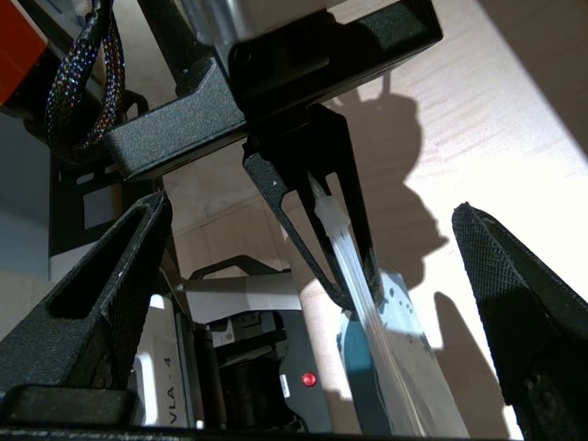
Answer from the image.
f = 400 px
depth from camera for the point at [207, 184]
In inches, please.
53.8 in

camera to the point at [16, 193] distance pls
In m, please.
0.909 m

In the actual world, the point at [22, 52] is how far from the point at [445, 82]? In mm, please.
393 mm

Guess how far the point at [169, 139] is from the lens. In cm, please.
12.7 cm

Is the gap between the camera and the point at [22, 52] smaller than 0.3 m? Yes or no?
no

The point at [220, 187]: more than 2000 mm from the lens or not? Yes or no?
no

